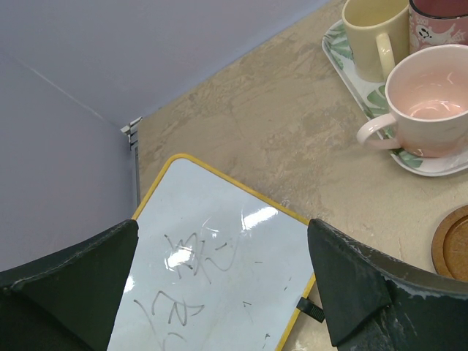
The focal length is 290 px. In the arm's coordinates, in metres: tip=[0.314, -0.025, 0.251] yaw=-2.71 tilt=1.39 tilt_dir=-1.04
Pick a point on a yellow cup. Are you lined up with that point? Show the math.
Yellow cup: at (377, 39)
Spot straight below the gripper: (325, 289)
Error right in the picture ≈ 0.124 m
Error up in the picture ≈ 0.249 m
Picture right, in the arm's axes = (cos(yaw), sin(yaw)) = (cos(-2.71), sin(-2.71)) = (-0.908, -0.418)
Picture up, in the arm's axes = (-sin(yaw), cos(yaw)) = (0.418, -0.908)
Move = error right × picture right + error up × picture up = 0.124 × (-0.908, -0.418) + 0.249 × (0.418, -0.908) = (-0.009, -0.278) m
Goal = tip + move = (0.314, -0.025) + (-0.009, -0.278) = (0.305, -0.303) m
Length of the move = √((-0.009)² + (-0.278)²) = 0.278 m
Lined up (within 0.02 m)? 0.278 ≥ 0.02, so no
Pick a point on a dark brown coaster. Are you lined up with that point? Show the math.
Dark brown coaster: at (450, 237)
Spot straight below the gripper: (325, 289)
Error right in the picture ≈ 0.134 m
Error up in the picture ≈ 0.037 m
Picture right, in the arm's axes = (cos(yaw), sin(yaw)) = (cos(-2.71), sin(-2.71)) = (-0.908, -0.418)
Picture up, in the arm's axes = (-sin(yaw), cos(yaw)) = (0.418, -0.908)
Move = error right × picture right + error up × picture up = 0.134 × (-0.908, -0.418) + 0.037 × (0.418, -0.908) = (-0.106, -0.090) m
Goal = tip + move = (0.314, -0.025) + (-0.106, -0.090) = (0.208, -0.115) m
Length of the move = √((-0.106)² + (-0.090)²) = 0.139 m
Lined up (within 0.02 m)? 0.139 ≥ 0.02, so no
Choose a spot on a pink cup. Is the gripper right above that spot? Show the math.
Pink cup: at (437, 21)
Spot straight below the gripper: (325, 289)
Error right in the picture ≈ 0.167 m
Error up in the picture ≈ 0.206 m
Picture right, in the arm's axes = (cos(yaw), sin(yaw)) = (cos(-2.71), sin(-2.71)) = (-0.908, -0.418)
Picture up, in the arm's axes = (-sin(yaw), cos(yaw)) = (0.418, -0.908)
Move = error right × picture right + error up × picture up = 0.167 × (-0.908, -0.418) + 0.206 × (0.418, -0.908) = (-0.066, -0.257) m
Goal = tip + move = (0.314, -0.025) + (-0.066, -0.257) = (0.248, -0.282) m
Length of the move = √((-0.066)² + (-0.257)²) = 0.265 m
Lined up (within 0.02 m)? 0.265 ≥ 0.02, so no
